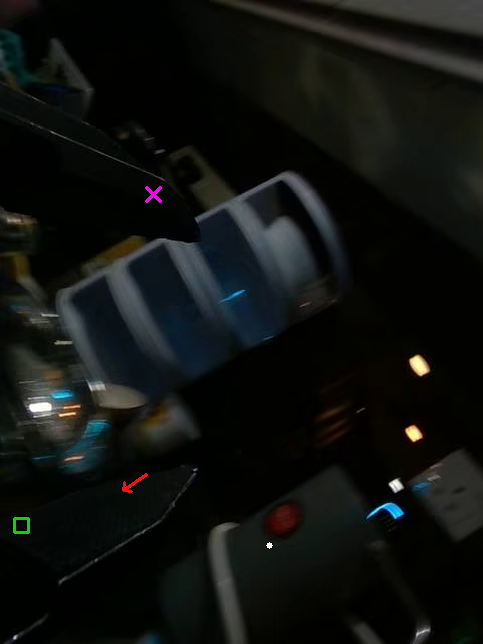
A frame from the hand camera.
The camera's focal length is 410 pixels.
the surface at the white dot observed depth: 0.419 m
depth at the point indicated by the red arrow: 0.093 m
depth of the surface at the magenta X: 0.084 m
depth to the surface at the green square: 0.076 m
